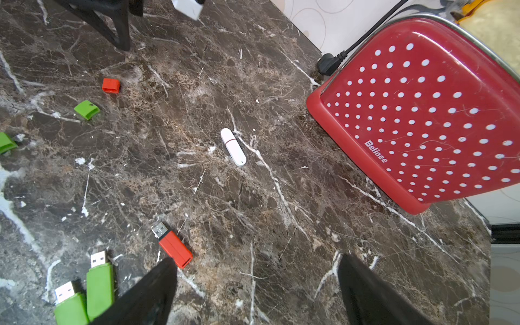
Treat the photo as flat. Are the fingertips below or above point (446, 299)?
above
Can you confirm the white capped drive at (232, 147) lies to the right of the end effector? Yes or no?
no
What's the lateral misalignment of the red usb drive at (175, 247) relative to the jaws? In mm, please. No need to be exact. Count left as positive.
95
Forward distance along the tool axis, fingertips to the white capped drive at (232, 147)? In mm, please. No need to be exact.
185
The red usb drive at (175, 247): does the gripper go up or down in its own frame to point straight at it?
down
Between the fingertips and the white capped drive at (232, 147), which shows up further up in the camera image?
the white capped drive at (232, 147)
